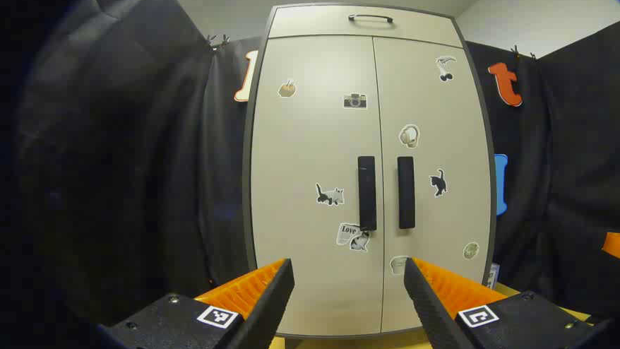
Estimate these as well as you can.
(1) how far is it the beige double-door shoe cabinet @ (315, 138) to the drawer handle @ (371, 17)
Roughly is fine.
Solution: approximately 384 mm
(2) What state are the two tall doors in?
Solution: Both shut
(3) Compute the depth of the point at (214, 267) in camera coordinates. Roughly is fine.
Solution: approximately 862 mm
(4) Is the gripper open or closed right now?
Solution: Open
(5) In this picture, how far from the camera is the beige double-door shoe cabinet @ (315, 138)? Roughly is fine.
Solution: approximately 406 mm
(6) Pick the farther one: the point at (534, 181) or the drawer handle @ (371, 17).
Solution: the point at (534, 181)
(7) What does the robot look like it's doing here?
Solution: It seems to be approaching a cabinet, probably to open or close it.
